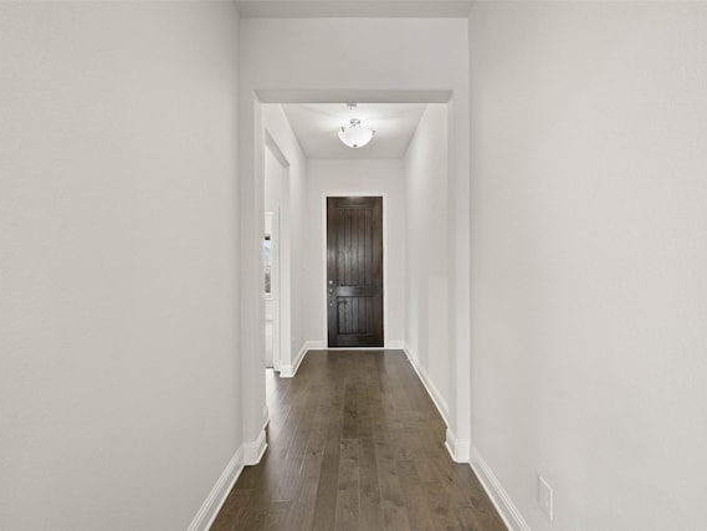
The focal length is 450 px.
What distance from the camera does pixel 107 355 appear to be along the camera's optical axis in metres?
1.31

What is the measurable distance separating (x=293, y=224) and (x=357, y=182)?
1.56m

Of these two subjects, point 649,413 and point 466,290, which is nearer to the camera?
point 649,413

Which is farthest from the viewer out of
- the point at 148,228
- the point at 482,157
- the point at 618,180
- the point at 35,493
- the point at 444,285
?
the point at 444,285

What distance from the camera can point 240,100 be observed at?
2823 millimetres

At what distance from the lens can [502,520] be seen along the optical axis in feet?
7.08

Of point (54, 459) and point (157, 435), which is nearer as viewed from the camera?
point (54, 459)

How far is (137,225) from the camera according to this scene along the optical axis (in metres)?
1.49

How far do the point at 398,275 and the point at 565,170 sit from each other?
5.08 metres

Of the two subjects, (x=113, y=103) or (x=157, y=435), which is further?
(x=157, y=435)

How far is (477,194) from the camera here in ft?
8.58

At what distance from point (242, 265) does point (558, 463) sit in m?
2.02

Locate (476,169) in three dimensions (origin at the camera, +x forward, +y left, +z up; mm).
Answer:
(2642, -731, 568)

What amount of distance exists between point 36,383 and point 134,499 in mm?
655

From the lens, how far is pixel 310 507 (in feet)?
7.60

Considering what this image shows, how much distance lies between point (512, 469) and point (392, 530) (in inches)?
24.9

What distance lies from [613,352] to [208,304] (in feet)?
5.68

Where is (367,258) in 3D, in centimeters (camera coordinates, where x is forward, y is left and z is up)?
(665, -21, 11)

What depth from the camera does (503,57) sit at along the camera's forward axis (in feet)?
7.17

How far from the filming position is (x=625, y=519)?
121 centimetres

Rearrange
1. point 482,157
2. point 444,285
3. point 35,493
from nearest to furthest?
point 35,493 < point 482,157 < point 444,285

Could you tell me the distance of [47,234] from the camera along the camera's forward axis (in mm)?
1077

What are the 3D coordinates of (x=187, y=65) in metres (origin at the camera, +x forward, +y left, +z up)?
(1.94, 0.71, 0.85)
